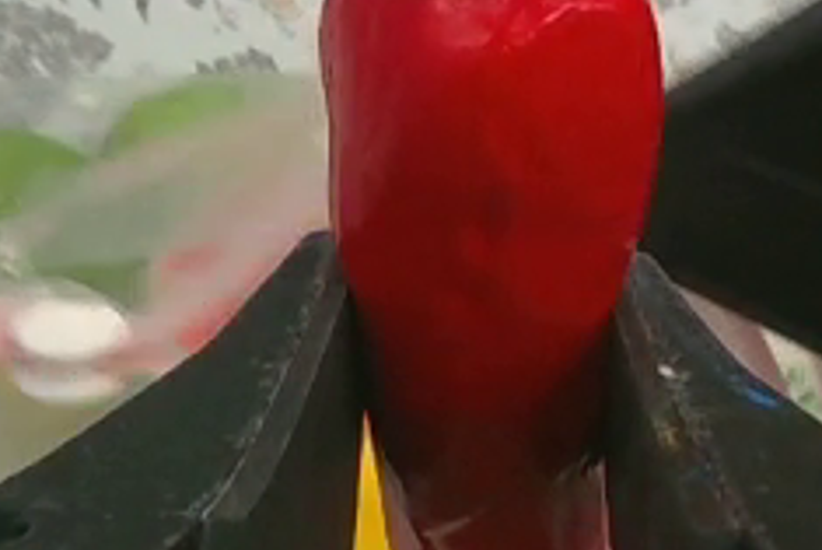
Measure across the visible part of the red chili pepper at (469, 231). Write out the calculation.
Actual size ~ 2.7 cm
Endpoints: (334, 231), (638, 231)
Size in the image = 638 - 334 = 304 px
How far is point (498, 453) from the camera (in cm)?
12.9
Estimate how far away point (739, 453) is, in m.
0.088
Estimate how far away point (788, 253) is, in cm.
20.0
